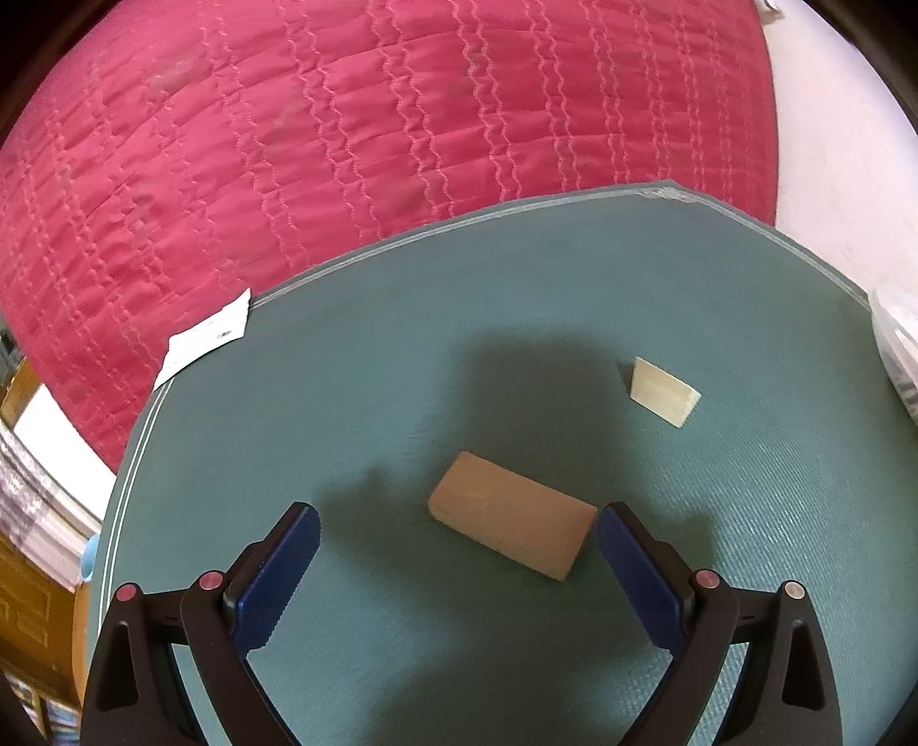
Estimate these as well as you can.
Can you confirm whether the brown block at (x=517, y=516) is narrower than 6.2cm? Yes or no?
Yes
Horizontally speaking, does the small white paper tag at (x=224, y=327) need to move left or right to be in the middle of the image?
Right
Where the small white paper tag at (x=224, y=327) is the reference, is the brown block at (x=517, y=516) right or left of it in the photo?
Right
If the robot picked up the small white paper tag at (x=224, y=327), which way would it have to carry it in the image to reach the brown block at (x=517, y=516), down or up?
Down
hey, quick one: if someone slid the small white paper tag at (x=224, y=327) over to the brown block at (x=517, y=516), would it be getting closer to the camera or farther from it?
Closer
